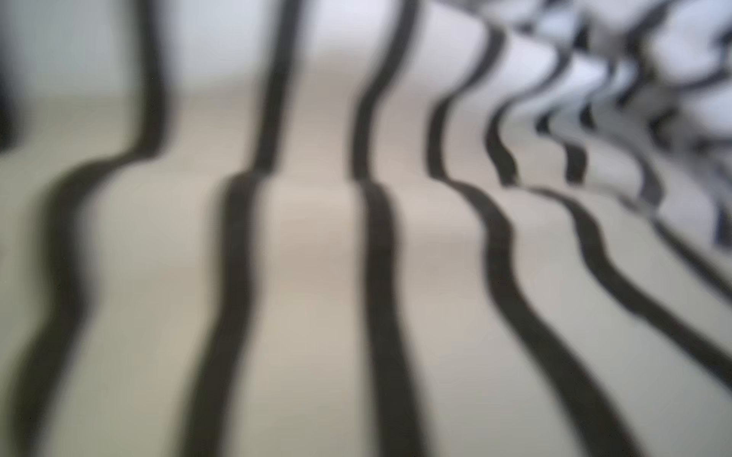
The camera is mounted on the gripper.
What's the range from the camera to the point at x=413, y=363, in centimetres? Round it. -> 5 centimetres
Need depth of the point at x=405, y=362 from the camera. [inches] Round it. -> 2 inches
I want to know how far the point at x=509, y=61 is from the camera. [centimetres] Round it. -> 7 centimetres
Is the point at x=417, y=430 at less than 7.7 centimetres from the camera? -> yep
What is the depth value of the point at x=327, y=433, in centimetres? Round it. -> 4 centimetres
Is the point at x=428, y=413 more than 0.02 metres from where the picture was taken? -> yep
